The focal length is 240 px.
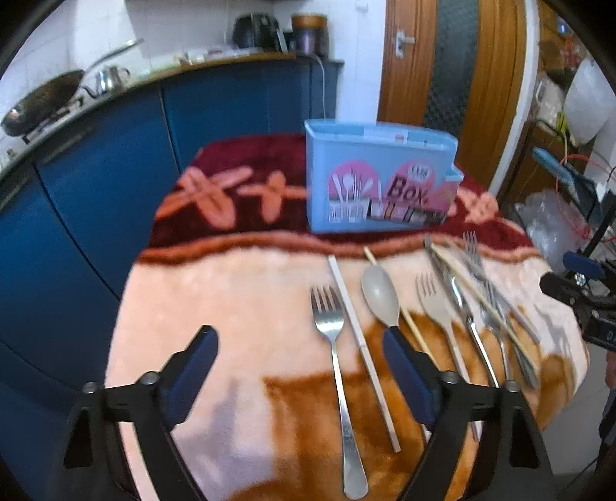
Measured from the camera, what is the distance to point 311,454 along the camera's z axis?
0.397ft

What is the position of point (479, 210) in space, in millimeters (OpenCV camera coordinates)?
(305, -92, 320)

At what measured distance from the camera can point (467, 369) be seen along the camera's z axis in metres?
0.152

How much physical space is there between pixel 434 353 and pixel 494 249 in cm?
19.8

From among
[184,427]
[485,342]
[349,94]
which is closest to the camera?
[184,427]

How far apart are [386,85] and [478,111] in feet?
1.922

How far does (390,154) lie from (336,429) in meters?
0.231

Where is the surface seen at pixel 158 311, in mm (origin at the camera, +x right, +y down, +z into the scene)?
(-134, 44, 189)

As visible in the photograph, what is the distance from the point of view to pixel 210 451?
118 mm

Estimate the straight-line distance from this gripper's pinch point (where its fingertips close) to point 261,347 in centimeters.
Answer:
6.0

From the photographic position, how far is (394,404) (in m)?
0.142

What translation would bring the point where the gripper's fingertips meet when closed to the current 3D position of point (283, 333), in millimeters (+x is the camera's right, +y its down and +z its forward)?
(-15, 20, 51)

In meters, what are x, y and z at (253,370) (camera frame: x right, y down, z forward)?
(-0.037, 0.079, 0.161)

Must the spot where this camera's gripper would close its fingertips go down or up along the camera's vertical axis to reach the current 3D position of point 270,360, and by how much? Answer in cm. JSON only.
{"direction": "down", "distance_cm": 3.7}

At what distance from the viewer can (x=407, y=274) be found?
21.8 cm

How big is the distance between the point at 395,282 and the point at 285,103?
1038mm

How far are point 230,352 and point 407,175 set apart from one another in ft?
0.755

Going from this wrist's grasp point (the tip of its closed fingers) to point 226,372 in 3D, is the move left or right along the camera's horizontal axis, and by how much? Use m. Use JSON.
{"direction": "left", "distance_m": 0.057}

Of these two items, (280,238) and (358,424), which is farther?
(280,238)

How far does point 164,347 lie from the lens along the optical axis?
16.8cm

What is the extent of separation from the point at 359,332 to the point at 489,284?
6.71 inches

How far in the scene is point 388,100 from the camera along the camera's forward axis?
1.106 metres

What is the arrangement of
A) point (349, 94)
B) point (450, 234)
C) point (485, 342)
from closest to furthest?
1. point (485, 342)
2. point (450, 234)
3. point (349, 94)

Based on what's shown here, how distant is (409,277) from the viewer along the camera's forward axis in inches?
8.47

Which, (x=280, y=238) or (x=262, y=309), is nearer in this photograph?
(x=262, y=309)

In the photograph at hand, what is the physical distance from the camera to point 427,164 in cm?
20.4

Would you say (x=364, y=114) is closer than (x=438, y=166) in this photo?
No
